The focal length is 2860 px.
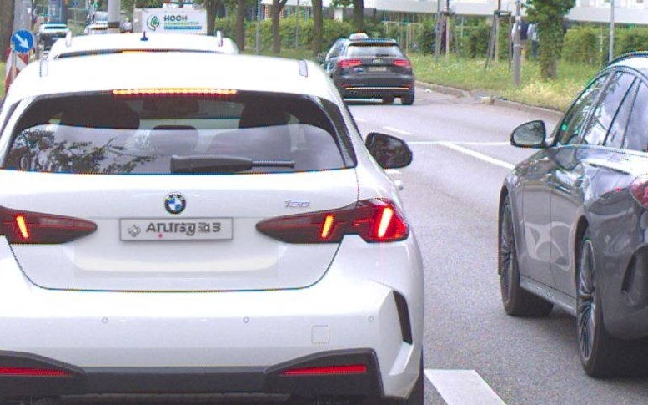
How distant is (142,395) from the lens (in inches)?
381

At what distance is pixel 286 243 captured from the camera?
32.2 feet

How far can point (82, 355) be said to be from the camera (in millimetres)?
9713

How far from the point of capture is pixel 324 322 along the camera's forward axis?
31.9 ft

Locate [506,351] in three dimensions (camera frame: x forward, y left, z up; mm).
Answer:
(14332, -911, -734)

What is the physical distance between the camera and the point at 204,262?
32.3 feet

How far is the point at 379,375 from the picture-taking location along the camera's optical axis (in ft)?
32.1

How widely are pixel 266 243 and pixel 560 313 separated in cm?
557

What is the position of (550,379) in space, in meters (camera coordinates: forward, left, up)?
(13.17, -1.04, -0.80)

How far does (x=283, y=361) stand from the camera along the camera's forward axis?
9696 mm

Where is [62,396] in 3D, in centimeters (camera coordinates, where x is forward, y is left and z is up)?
(971, 89, -65)

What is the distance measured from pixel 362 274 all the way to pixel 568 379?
3727mm

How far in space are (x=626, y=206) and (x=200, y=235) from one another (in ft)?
11.7

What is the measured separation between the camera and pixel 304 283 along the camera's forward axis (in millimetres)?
9770

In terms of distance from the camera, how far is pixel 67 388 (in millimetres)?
9767
